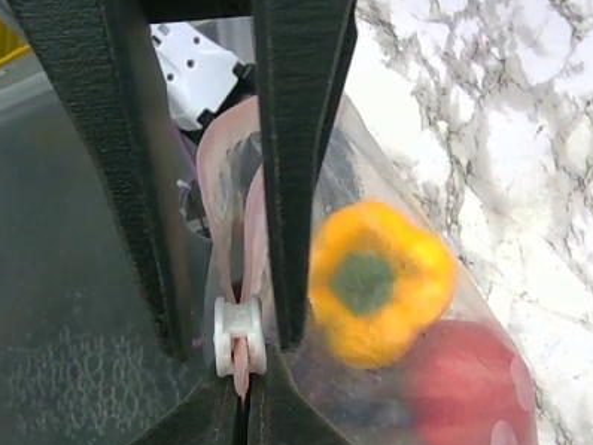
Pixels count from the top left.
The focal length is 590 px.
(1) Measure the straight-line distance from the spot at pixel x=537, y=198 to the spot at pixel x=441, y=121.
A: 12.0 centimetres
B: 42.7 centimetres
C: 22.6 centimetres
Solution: A
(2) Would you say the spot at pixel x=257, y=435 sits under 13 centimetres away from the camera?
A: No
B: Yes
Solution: B
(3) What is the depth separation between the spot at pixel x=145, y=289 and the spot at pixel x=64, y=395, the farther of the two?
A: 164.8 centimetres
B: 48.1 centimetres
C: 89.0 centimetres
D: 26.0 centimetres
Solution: B
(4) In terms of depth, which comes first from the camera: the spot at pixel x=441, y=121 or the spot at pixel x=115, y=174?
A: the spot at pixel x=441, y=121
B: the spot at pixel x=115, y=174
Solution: B
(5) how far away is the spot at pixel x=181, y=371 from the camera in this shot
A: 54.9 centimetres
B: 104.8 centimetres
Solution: A
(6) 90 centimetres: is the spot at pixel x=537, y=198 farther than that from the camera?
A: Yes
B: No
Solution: B
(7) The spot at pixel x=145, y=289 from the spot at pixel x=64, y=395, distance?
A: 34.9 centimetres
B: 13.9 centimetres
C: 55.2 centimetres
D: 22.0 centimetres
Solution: C
